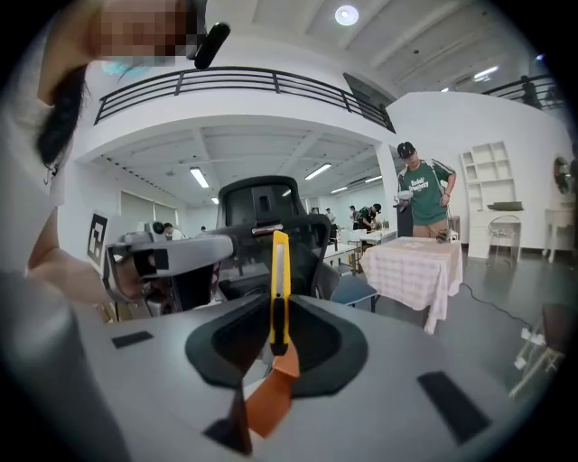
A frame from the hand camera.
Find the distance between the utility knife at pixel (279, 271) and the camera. 0.11 metres
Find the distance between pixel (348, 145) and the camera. 2.69 metres
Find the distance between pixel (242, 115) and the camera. 1.30 metres
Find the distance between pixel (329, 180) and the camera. 4.33 metres
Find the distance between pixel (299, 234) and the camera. 0.46 metres
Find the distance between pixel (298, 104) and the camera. 1.52 metres
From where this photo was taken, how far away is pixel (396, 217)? 2.18 metres
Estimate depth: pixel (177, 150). 1.80 metres
